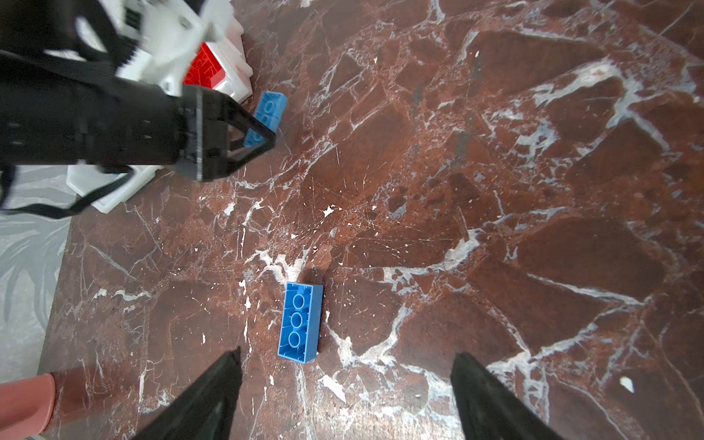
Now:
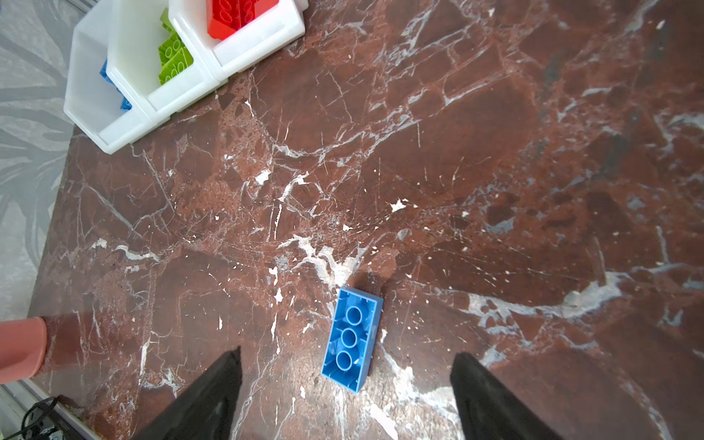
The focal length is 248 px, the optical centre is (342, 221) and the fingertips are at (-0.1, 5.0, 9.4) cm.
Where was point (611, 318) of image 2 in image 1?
[476, 263]
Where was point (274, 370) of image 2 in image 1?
[248, 367]
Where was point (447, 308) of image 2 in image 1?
[369, 283]
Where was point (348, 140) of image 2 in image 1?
[289, 168]
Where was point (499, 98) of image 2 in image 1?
[387, 119]
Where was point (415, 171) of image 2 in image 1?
[338, 182]
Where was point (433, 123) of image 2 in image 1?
[346, 144]
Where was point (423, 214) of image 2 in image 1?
[346, 213]
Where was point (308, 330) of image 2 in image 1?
[272, 326]
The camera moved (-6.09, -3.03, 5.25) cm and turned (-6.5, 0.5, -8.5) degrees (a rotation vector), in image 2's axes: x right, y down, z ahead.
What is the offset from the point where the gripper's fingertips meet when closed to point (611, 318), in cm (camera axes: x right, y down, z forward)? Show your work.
Same point in image 1: (476, 263)
Lens distortion: small
With the camera's turn undone = (476, 263) rotated by (6.5, -0.5, 8.5) degrees = (466, 253)
Disparity in x = 466 - 611 = -145 px
Pixels from centre = 466 - 342 = 124 px
Depth = (focal length * move right - pixels from centre * move ahead) / disparity = (248 * (-6.09) - 124 * 5.25) / (-145) = (-1510.32 - 651) / (-145) = -2161.32 / (-145) = 14.9 cm
Right of the camera: about 16.2 cm
Down from the camera: about 5.5 cm
From the fingertips = (right, down, depth) - fingertips = (16.2, 5.5, 14.9) - (-0.1, 5.0, 9.4) = (16.3, 0.5, 5.5) cm
If I closed now, would that point be between the fingertips? no
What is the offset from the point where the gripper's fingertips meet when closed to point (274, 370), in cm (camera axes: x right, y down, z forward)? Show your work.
Same point in image 1: (248, 367)
Lens distortion: small
With the camera's turn undone = (248, 367) rotated by (6.5, -0.5, 8.5) degrees = (233, 317)
Disparity in y = 317 - 370 = -53 px
Pixels from centre = 317 - 221 = 96 px
Depth = (focal length * move down - pixels from centre * move ahead) / disparity = (248 * (-3.03) - 96 * 5.25) / (-53) = (-751.44 - 504) / (-53) = -1255.44 / (-53) = 23.7 cm
Right of the camera: about -6.5 cm
Down from the camera: about 13.3 cm
From the fingertips = (right, down, depth) - fingertips = (-6.5, 13.3, 23.7) - (-0.1, 5.0, 9.4) = (-6.4, 8.3, 14.3) cm
If I closed now, would that point be between the fingertips? no
